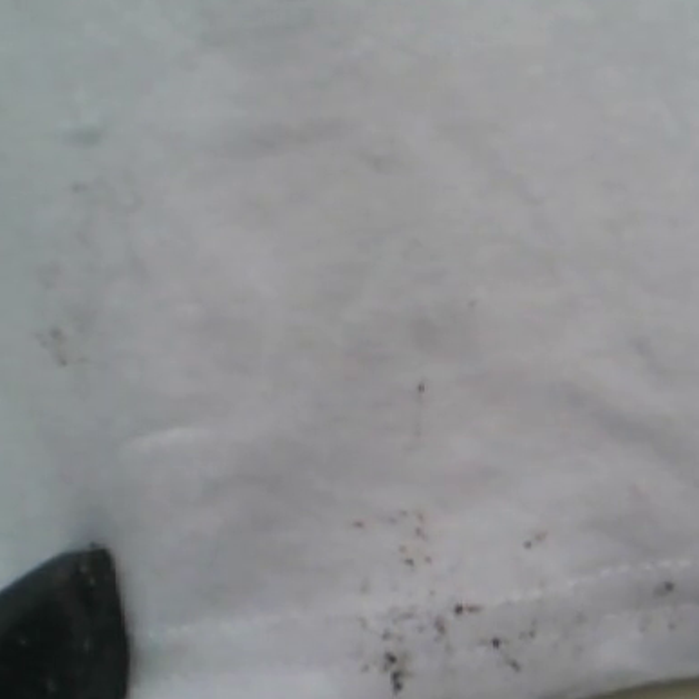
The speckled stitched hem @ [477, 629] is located 6 mm from the end effector's fingertips.
